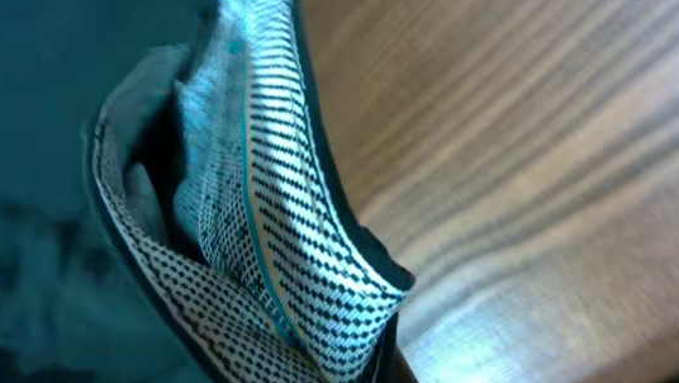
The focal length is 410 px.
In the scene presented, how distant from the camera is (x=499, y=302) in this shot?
0.677 ft

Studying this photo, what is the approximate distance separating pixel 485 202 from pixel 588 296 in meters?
0.066

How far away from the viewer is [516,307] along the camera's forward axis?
20.4cm

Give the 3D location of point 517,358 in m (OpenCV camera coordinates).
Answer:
(0.093, 0.087, 0.211)

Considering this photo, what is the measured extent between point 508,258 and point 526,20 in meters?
0.109

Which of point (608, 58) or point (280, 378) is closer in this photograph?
point (280, 378)

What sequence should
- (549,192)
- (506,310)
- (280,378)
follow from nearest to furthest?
(280,378)
(549,192)
(506,310)

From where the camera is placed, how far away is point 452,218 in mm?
203

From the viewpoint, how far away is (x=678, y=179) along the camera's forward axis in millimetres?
166

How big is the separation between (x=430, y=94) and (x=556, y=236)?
0.293 feet

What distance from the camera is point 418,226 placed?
8.28 inches

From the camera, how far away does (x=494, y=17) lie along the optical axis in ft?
0.568

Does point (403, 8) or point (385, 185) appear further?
point (385, 185)

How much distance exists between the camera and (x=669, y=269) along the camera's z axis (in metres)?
0.176

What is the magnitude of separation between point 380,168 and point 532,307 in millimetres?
103

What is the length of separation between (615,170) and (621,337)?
0.271 ft

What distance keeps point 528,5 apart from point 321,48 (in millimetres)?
96

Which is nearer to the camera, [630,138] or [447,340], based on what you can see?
[630,138]

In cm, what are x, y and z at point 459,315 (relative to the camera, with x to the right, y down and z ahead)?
(6.4, 6.5, 21.6)

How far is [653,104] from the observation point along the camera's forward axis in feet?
0.531

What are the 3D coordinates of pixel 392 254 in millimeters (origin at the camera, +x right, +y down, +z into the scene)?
(28, 33, 219)

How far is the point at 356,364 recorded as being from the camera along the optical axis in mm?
79

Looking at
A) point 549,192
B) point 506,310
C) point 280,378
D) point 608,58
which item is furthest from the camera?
point 506,310
